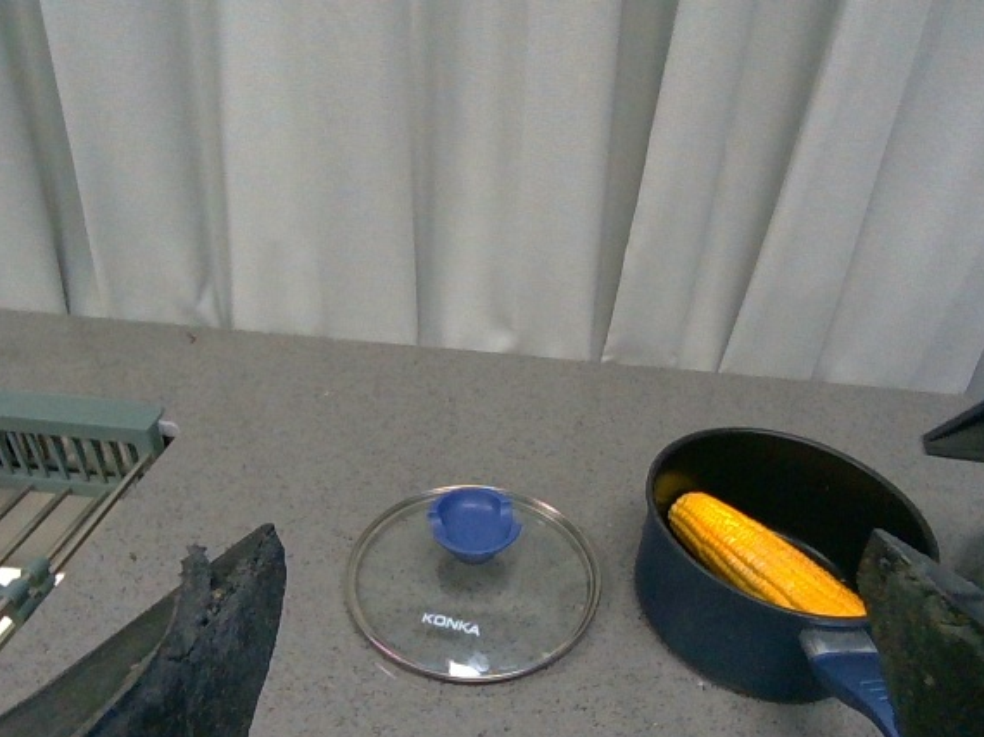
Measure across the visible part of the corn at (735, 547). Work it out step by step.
Real size ≈ 12.8 cm
Endpoints: (672, 509), (848, 615)
Apparent size = √((848 - 672)² + (615 - 509)²) = 205 px
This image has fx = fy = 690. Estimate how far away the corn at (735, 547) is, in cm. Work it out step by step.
Distance = focal length × real size / apparent size = 690 × 12.8 / 205 = 43.1 cm
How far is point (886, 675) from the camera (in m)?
0.092
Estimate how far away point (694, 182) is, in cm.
61.4
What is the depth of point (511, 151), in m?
0.622
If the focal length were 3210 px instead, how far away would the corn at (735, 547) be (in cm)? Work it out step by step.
Distance = focal length × real size / apparent size = 3210 × 12.8 / 205 = 200.4 cm
